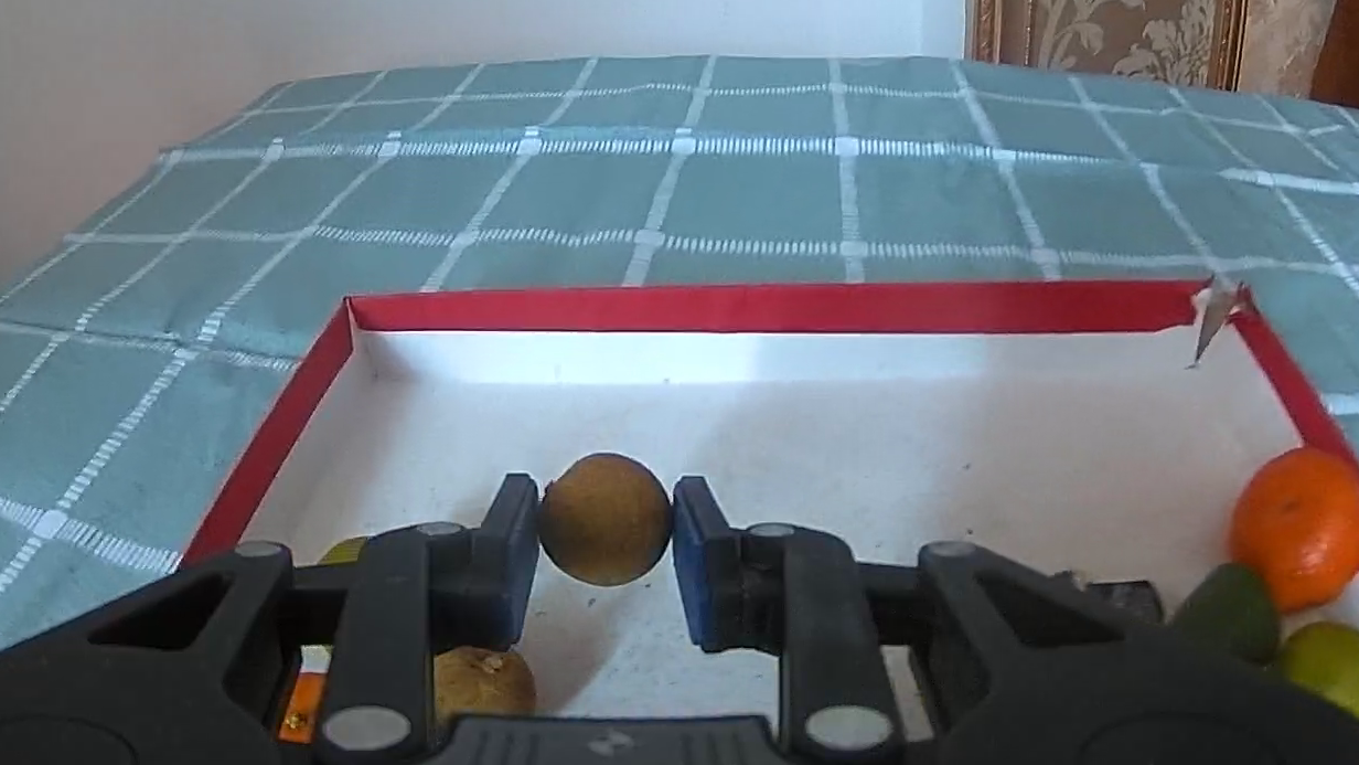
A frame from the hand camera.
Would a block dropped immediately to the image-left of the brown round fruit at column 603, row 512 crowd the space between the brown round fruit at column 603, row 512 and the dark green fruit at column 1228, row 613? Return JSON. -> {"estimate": "no"}
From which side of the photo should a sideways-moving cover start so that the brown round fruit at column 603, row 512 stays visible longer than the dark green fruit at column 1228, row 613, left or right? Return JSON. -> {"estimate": "right"}
